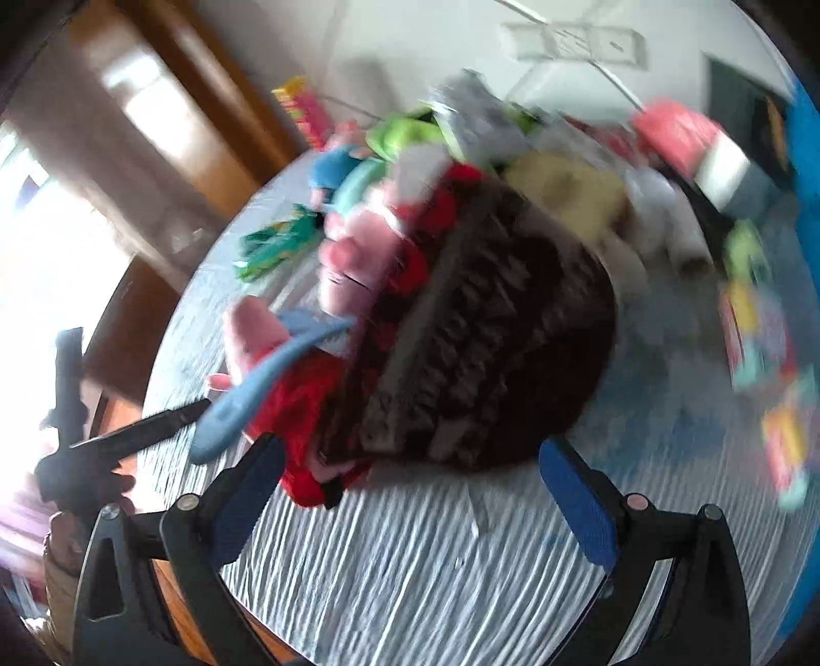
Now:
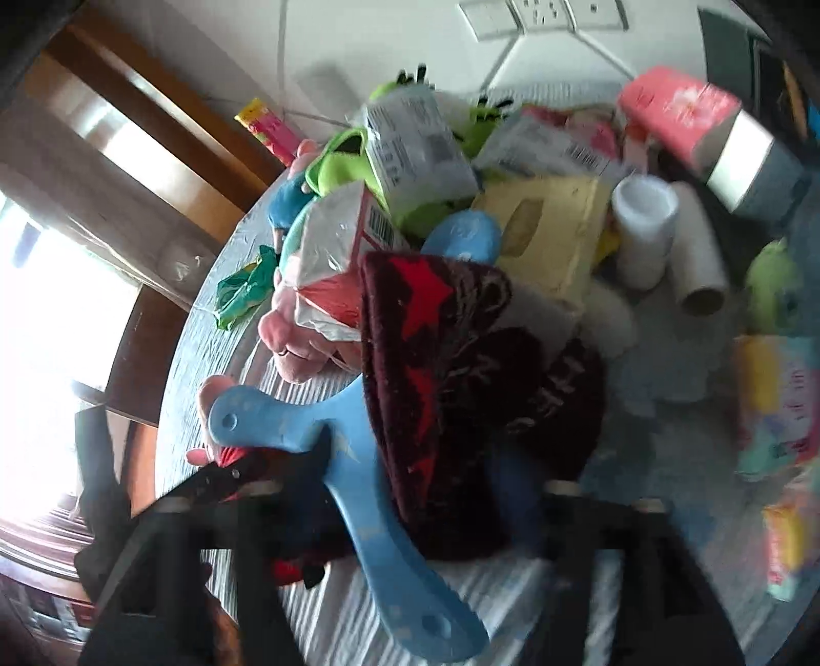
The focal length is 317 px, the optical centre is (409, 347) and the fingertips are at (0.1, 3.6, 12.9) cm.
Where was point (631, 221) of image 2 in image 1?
[639, 201]
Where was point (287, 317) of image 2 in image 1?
[358, 240]
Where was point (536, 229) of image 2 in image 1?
[565, 194]
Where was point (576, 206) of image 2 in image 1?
[597, 181]
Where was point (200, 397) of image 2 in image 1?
[231, 317]
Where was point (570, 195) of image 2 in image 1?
[593, 174]
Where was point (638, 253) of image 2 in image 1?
[644, 228]
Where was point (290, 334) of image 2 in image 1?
[359, 256]
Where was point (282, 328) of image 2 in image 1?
[352, 249]
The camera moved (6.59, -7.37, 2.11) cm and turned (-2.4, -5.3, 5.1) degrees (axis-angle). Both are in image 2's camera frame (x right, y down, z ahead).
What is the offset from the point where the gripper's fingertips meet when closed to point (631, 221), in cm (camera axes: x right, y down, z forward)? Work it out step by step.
Same point in image 1: (639, 201)
Lens distortion: too large to triangulate
Depth ≈ 14.1 cm
Right of the camera ≈ 13.0 cm
Down from the camera ≈ -7.4 cm
Offset = (right, down, depth) - fingertips = (13.0, -7.4, 14.1) - (0.1, 3.6, 12.9) = (12.9, -11.0, 1.2) cm
Would closing now pinch that exact spot? no
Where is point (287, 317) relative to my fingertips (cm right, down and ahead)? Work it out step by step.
Same point in image 1: (358, 240)
Lens distortion: small
With the camera's turn undone = (358, 240) rotated by (2.4, 5.3, -5.1) degrees = (377, 230)
Disparity in x = 377 - 287 = 90 px
Pixels from centre = 377 - 409 = -32 px
Depth = (focal length * move right - pixels from centre * move ahead) / disparity = (317 * 6.59 - (-32) * 2.11) / 90 = (2089.03 - (-67.52)) / 90 = 2156.55 / 90 = 24.0 cm
Right of the camera ≈ -9.8 cm
Down from the camera ≈ -2.4 cm
Offset = (right, down, depth) - fingertips = (-9.8, -2.4, 24.0) - (0.1, 3.6, 12.9) = (-9.9, -6.0, 11.1) cm
Would closing now pinch that exact spot? no
